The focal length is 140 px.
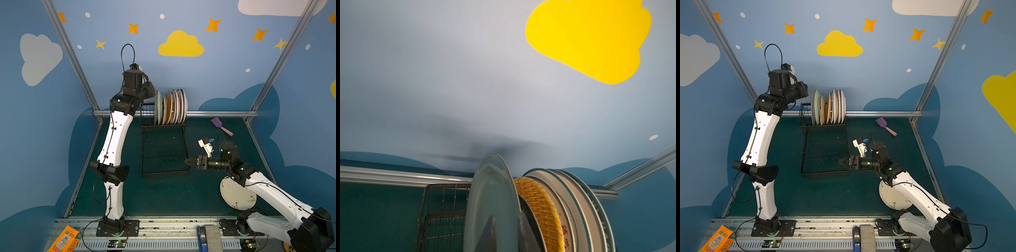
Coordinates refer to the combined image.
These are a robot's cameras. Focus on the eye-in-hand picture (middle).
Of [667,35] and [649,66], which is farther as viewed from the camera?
[649,66]

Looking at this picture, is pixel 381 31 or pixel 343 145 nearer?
pixel 381 31

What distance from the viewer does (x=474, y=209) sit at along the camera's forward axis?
0.20 meters

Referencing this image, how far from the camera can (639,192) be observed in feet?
2.06

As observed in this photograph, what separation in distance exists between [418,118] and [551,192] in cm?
31.6

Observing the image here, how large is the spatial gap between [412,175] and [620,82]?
0.59 metres

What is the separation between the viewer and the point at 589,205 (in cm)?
20.2

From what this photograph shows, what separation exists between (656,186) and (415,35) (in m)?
0.92

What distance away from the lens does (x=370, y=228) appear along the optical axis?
1.155 feet

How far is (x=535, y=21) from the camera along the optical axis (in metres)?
0.23

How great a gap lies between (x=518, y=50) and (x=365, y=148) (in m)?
0.44

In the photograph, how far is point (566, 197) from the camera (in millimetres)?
211

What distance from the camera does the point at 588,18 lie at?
0.774 feet

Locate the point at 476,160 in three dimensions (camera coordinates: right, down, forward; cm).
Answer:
(-10.5, 11.1, 46.1)

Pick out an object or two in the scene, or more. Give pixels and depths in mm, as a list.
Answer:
- orange woven plate (538,207): 215 mm

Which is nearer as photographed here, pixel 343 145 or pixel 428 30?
pixel 428 30

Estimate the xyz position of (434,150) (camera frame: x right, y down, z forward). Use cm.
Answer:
(-21.5, 6.7, 40.3)

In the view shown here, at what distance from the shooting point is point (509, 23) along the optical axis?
0.728ft
